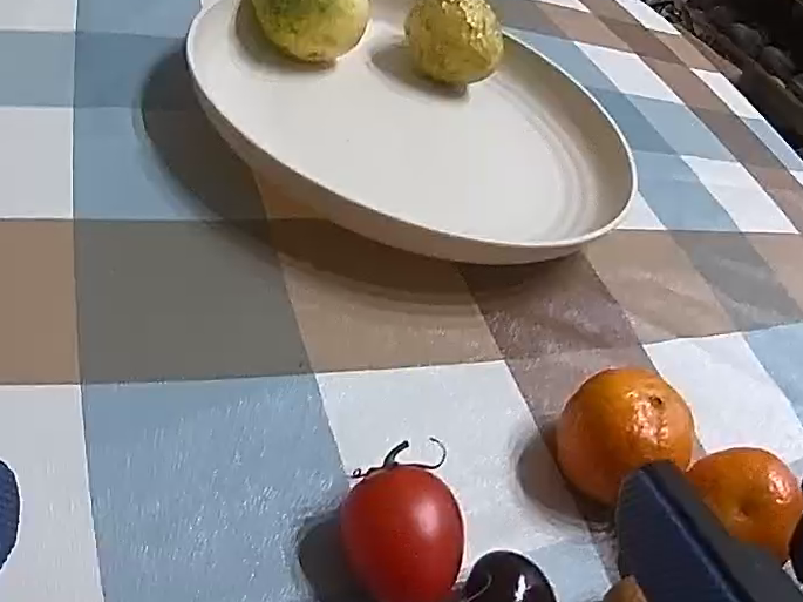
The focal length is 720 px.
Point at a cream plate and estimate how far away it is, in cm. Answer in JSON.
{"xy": [514, 163], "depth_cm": 31.5}
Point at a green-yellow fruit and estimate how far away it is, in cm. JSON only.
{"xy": [312, 5], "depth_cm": 30.1}
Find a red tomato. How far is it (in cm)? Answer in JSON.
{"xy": [403, 529], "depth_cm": 15.0}
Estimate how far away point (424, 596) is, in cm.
14.7
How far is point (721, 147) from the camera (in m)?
0.418
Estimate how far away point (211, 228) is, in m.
0.240
